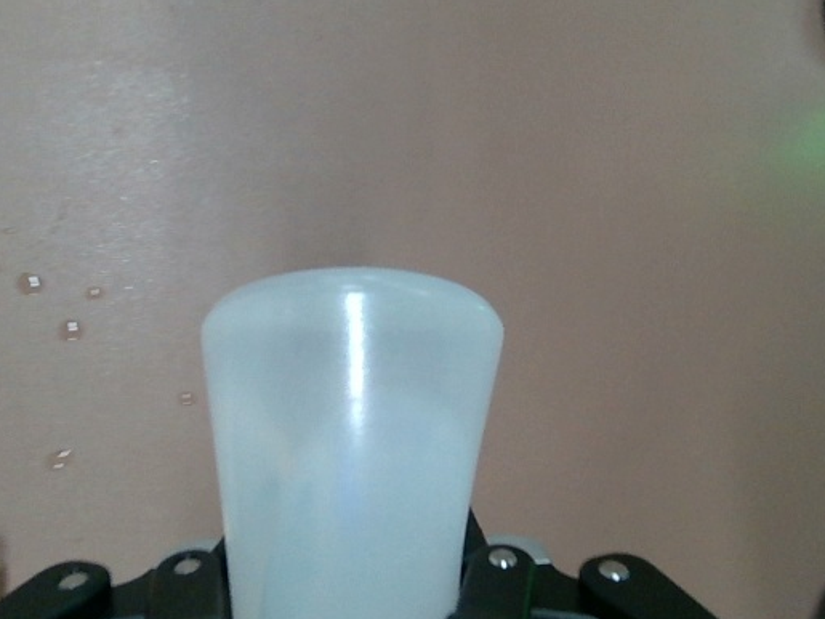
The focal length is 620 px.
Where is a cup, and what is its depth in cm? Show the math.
Pixel: (348, 376)
Edge pixels: (217, 464), (474, 464)
Apparent size = 474 − 217 = 257 px
Actual size ≈ 4.7 cm
Distance = focal length × actual size ÷ apparent size = 620 × 4.7 ÷ 257 = 11.3 cm
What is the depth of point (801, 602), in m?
0.41
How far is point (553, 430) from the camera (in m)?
0.38
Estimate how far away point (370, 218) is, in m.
0.37
